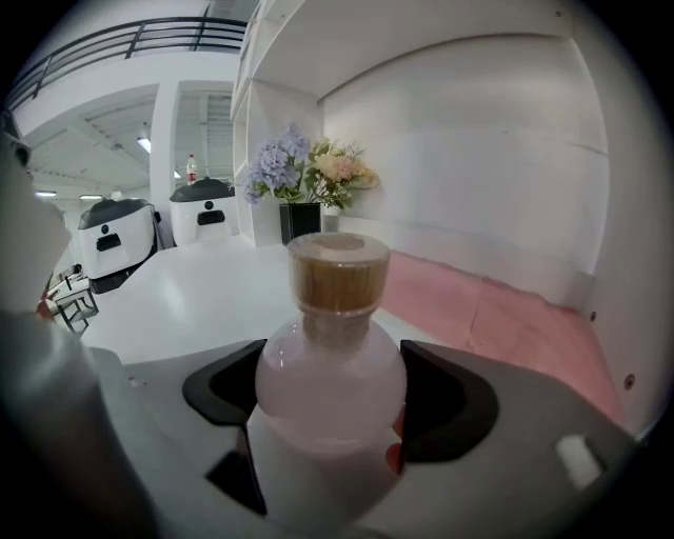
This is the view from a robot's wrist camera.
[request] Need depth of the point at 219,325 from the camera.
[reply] 0.170 meters
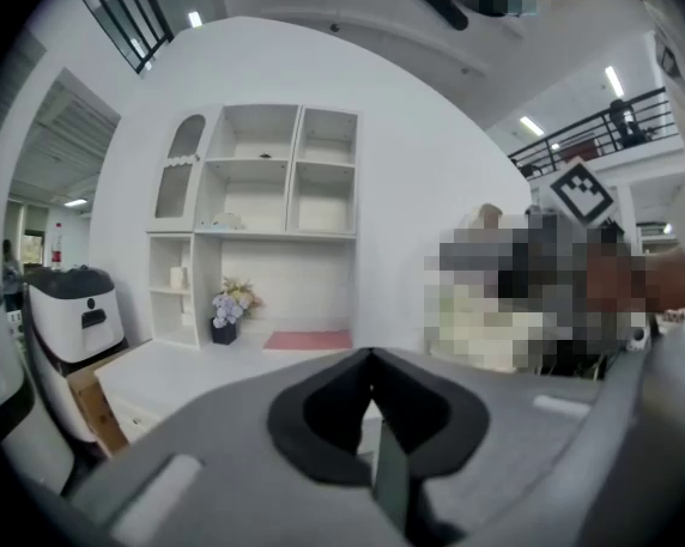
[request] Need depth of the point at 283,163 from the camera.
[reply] 0.754 meters
